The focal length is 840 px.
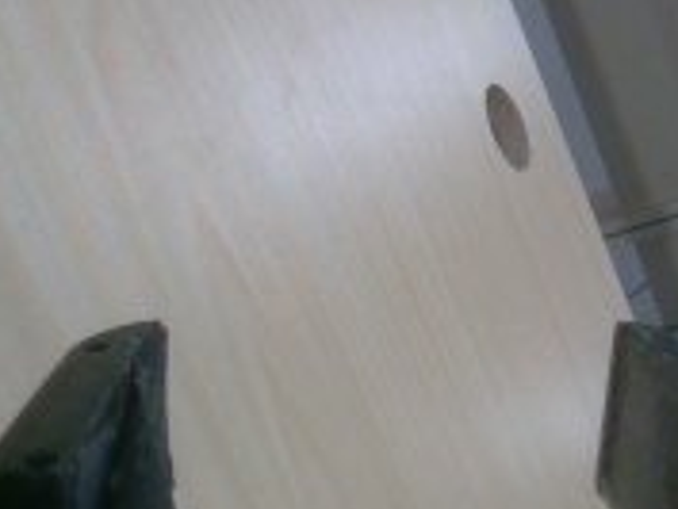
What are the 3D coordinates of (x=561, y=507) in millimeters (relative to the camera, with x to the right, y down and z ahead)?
(108, 124, 401)

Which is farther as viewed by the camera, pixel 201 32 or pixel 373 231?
pixel 373 231

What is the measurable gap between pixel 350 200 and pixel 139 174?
10.6cm

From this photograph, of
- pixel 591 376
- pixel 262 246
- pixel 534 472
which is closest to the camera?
pixel 262 246

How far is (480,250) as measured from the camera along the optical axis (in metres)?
0.41

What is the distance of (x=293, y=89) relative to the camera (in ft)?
1.02

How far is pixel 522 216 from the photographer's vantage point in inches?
18.29

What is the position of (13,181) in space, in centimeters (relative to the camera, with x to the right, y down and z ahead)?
(-7.9, -1.8, 20.2)

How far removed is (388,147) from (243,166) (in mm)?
101

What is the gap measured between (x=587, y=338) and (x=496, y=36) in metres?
0.19

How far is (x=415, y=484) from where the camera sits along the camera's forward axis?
30.5 centimetres

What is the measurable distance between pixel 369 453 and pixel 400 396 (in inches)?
1.32

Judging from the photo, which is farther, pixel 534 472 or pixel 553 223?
pixel 553 223

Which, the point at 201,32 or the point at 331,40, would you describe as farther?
the point at 331,40

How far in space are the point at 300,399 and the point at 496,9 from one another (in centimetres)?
33.7

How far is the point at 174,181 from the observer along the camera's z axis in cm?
24.7

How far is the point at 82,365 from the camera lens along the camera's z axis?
0.09 metres

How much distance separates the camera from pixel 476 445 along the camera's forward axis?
13.80 inches

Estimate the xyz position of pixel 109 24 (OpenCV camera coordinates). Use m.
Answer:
(-0.067, -0.066, 0.244)

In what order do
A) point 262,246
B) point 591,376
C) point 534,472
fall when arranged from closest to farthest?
point 262,246 → point 534,472 → point 591,376

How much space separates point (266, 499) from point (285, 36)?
17.2 cm

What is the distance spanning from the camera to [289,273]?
280 mm

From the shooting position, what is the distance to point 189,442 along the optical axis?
22.3 centimetres
